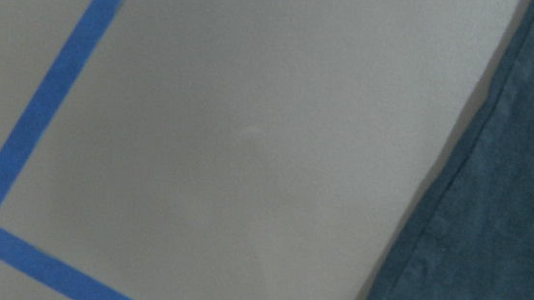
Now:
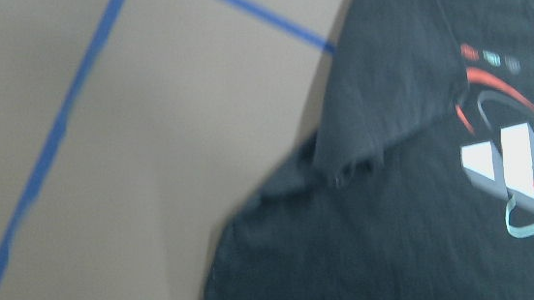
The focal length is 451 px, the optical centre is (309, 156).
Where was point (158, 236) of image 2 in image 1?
out of view
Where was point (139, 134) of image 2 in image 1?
out of view
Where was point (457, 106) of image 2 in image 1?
out of view
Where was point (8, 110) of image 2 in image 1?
out of view
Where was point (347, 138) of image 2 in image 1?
out of view
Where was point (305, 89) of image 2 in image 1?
out of view
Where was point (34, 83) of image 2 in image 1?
out of view
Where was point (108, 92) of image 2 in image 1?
out of view
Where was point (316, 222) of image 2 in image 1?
out of view
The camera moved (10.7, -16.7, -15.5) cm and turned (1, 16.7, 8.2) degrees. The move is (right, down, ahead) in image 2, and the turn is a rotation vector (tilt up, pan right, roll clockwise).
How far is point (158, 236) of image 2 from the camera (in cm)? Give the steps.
Match in image 1: out of view, so can't triangulate
Estimated depth ≈ 33.7 cm
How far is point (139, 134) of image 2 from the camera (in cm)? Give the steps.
Match in image 1: out of view, so can't triangulate
Estimated depth ≈ 33.9 cm
